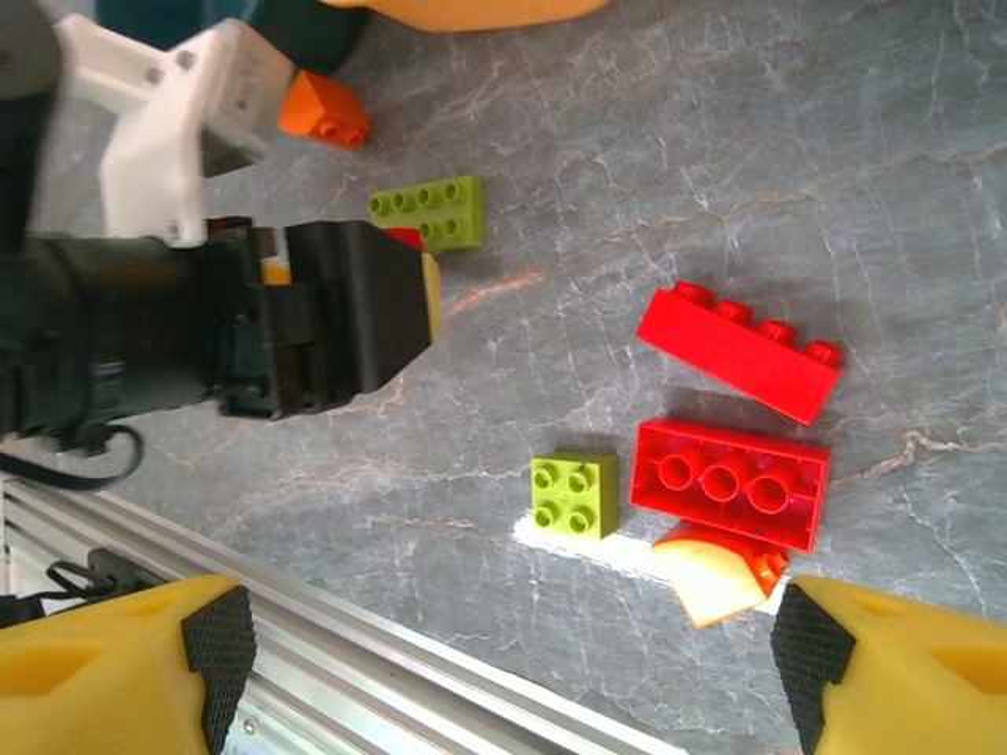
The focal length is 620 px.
What's the 3D distance the small green brick at (573, 494) to the orange wedge at (711, 578)? Round it. Spell it out.
=> Six centimetres
Looking at the small green brick at (573, 494), how wide is it? Round it. Spell it out.
=> Four centimetres
Is it the yellow-green eight-stud brick at (427, 213) or the small green brick at (573, 494) that's closer to the camera?
=> The small green brick
what depth is the orange wedge at
Round it. Spell it out.
=> Twenty-one centimetres
